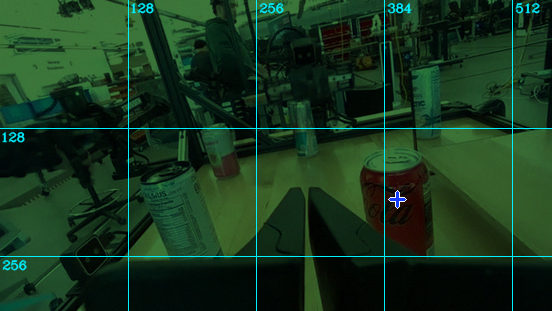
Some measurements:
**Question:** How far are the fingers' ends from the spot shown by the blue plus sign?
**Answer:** 17.8 cm.

